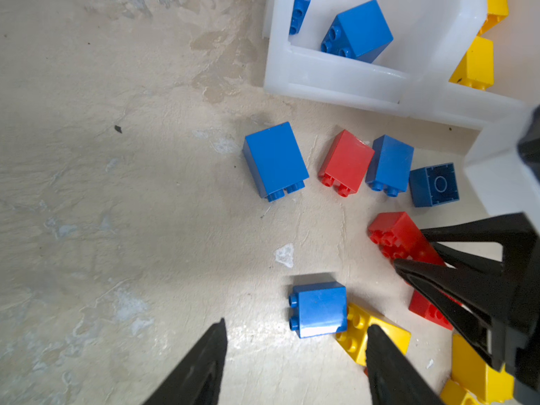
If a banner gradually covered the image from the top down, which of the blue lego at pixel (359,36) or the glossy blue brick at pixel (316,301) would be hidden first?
the blue lego
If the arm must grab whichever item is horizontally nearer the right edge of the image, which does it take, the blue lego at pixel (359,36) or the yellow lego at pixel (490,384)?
the yellow lego
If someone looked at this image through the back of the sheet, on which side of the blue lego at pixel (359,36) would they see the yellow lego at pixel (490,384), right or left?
left
